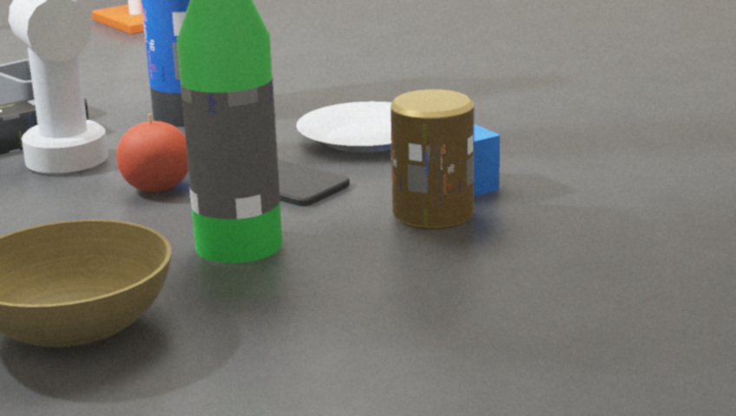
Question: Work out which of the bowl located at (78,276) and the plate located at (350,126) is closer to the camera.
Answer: The bowl

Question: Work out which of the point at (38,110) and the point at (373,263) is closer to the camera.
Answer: The point at (373,263)

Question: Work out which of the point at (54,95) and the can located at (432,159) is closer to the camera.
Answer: The can located at (432,159)

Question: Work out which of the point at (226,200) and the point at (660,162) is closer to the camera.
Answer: The point at (226,200)

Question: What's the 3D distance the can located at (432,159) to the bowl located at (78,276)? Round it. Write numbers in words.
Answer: Thirty-one centimetres

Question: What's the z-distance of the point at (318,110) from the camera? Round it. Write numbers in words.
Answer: One hundred thirty-eight centimetres

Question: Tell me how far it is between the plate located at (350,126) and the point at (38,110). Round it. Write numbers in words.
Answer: Thirty-three centimetres

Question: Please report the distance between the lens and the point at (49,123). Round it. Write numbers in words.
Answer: One hundred twenty-five centimetres

